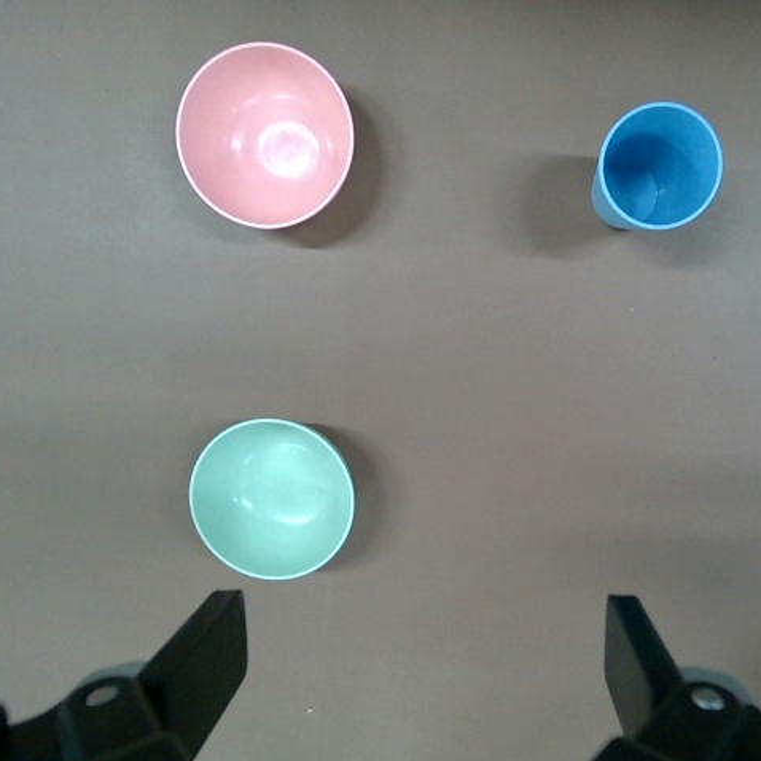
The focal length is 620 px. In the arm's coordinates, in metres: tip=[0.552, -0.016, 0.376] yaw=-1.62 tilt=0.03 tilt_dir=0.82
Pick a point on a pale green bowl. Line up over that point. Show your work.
Pale green bowl: at (273, 499)
Spot straight below the gripper: (465, 411)
Offset right in the image ~ -0.171 m
Offset up in the image ~ -0.077 m
Image right, in the arm's axes = (cos(yaw), sin(yaw)) = (cos(-1.62), sin(-1.62)) = (-0.049, -0.999)
Image up, in the arm's axes = (-sin(yaw), cos(yaw)) = (0.999, -0.049)
Move = offset right * image right + offset up * image up = -0.171 * (-0.049, -0.999) + (-0.077) * (0.999, -0.049) = (-0.069, 0.175) m
New position = tip + move = (0.552, -0.016) + (-0.069, 0.175) = (0.483, 0.159) m
Length of the move = sqrt((-0.069)**2 + 0.175**2) = 0.188 m
Lined up before moving (within 0.02 m)? 0.188 >= 0.02, so no
